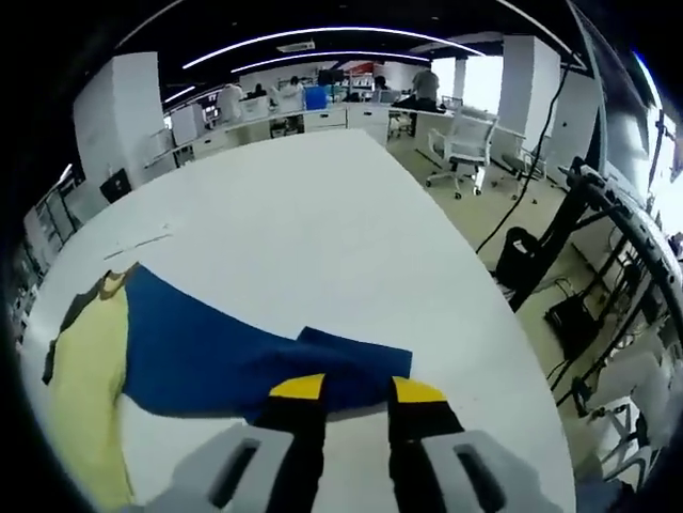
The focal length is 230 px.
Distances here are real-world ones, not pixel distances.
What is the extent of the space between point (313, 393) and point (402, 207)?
284mm

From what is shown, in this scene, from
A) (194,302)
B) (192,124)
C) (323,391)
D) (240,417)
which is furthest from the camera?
(192,124)

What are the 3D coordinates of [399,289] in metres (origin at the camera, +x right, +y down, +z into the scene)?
(0.044, 0.015, 0.210)

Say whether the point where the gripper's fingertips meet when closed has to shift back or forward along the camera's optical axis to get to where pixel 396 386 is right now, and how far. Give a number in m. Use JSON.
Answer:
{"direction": "back", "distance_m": 0.034}

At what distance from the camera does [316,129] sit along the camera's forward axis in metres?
1.754

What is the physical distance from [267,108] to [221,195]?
1929mm

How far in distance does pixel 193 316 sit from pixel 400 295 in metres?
0.210

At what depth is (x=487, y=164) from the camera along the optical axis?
166.7 cm

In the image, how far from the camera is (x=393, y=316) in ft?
0.618

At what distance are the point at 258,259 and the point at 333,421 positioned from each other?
0.192 meters

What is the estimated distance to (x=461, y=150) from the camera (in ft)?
5.412

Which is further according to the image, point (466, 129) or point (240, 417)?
point (466, 129)

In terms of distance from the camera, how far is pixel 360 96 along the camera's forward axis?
14.603 feet

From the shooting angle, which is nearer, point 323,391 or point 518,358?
point 323,391

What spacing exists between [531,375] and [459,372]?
0.075 m

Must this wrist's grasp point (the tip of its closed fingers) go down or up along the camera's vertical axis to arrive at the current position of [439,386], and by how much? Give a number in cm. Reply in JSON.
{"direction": "down", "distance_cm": 2.8}

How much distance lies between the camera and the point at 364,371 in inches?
5.38

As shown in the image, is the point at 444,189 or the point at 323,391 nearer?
the point at 323,391

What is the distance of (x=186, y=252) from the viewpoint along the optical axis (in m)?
0.265

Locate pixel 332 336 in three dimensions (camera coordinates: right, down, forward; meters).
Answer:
(-0.016, 0.047, 0.164)

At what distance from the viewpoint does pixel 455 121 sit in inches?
57.82

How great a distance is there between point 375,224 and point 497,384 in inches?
8.97

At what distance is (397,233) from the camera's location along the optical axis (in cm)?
27.0

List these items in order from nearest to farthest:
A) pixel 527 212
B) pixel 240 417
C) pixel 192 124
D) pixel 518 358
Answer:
pixel 240 417 < pixel 518 358 < pixel 192 124 < pixel 527 212

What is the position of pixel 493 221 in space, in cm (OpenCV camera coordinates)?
(121.8, -44.9, 164.3)

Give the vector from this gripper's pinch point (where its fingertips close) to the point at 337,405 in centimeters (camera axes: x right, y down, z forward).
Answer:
(-2.2, 3.4, 0.5)

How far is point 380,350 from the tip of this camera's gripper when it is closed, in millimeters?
27
